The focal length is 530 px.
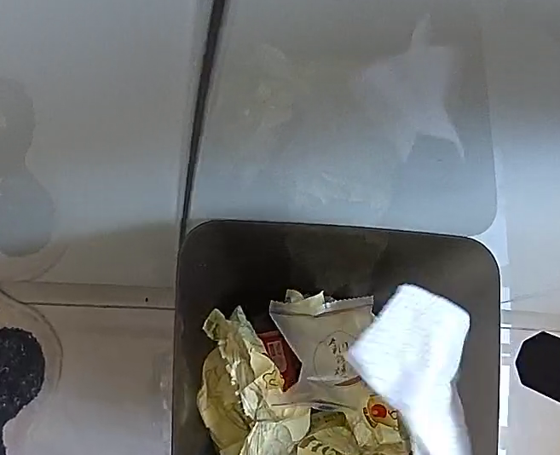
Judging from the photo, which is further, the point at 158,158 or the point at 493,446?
the point at 493,446

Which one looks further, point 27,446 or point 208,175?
point 27,446

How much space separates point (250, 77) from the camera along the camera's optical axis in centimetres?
15.4

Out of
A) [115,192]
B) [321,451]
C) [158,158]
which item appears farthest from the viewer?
[321,451]

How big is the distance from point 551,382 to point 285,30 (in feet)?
0.411

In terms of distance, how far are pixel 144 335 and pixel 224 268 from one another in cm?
34.2

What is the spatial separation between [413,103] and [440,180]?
7.2cm

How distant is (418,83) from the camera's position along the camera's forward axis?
15.0 centimetres

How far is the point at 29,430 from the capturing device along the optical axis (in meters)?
0.561

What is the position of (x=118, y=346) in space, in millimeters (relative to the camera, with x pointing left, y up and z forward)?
(199, -139, 611)

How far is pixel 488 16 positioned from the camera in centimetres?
11.4

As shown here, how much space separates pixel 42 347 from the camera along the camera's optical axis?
0.590 metres

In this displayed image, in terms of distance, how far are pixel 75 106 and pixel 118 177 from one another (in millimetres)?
72

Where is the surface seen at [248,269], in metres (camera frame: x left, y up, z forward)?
(0.020, -0.027, 0.342)

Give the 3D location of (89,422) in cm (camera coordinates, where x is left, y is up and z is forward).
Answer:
(23.8, -22.8, 58.0)

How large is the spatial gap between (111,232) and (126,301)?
301 mm

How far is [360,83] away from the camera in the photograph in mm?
155

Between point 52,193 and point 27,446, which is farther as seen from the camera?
point 27,446

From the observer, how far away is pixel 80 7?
117 millimetres

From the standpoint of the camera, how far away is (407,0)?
0.114 meters

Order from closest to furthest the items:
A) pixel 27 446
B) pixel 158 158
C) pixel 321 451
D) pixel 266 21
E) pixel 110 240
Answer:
1. pixel 266 21
2. pixel 158 158
3. pixel 321 451
4. pixel 110 240
5. pixel 27 446

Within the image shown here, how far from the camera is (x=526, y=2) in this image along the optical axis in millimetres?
106

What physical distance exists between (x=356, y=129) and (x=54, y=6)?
0.366ft
